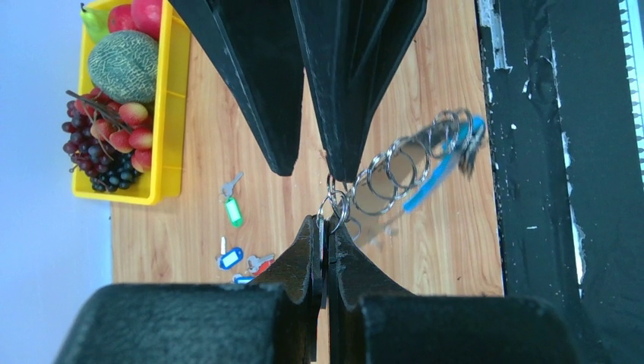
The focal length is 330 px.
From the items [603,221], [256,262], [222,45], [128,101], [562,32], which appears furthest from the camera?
[128,101]

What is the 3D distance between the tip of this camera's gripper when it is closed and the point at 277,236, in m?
0.340

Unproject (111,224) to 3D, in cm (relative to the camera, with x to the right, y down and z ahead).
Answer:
(-44.5, 8.0, 66.8)

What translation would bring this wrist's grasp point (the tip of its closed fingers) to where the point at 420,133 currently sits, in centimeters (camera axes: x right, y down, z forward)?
(10.9, -7.8, 23.1)

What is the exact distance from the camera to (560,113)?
12.70 inches

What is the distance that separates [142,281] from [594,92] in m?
0.731

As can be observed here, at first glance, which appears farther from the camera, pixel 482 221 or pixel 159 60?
pixel 159 60

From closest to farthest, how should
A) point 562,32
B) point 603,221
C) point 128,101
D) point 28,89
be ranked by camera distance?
point 603,221 → point 562,32 → point 128,101 → point 28,89

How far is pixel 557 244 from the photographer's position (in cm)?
32.0

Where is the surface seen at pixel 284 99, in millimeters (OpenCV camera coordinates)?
(-19, -36, 140)

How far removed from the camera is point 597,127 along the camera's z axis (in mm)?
308

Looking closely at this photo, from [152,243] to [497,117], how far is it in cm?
59.7

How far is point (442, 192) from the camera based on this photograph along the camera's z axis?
0.375 m

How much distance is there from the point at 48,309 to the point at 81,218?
0.554 ft

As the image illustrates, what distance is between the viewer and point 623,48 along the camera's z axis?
0.302m

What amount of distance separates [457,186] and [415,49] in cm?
17.2

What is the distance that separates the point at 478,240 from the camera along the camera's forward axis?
1.167ft

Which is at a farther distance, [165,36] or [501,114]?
[165,36]

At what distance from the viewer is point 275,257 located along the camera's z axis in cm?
47.5

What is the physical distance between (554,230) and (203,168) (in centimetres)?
49.6

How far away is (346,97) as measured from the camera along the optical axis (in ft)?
0.363

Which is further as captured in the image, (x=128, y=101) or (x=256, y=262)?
(x=128, y=101)

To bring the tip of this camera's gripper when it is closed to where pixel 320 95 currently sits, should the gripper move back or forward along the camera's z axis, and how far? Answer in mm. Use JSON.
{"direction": "back", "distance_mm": 42}

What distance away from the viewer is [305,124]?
0.461 meters

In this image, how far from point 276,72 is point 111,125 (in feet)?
1.769

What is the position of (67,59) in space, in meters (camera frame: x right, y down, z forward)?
(-0.521, -0.252, 0.649)

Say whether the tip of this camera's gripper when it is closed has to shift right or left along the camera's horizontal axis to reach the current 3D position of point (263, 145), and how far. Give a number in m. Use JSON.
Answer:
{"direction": "left", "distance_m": 0.025}
